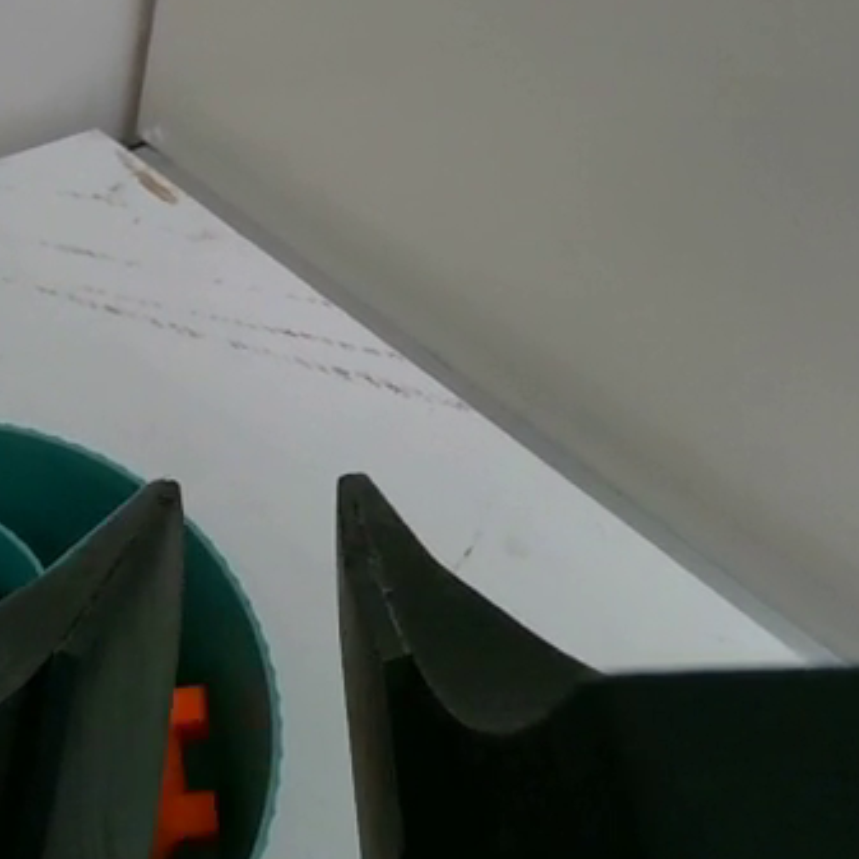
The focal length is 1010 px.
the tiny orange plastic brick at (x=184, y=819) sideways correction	left by 0.019 meters
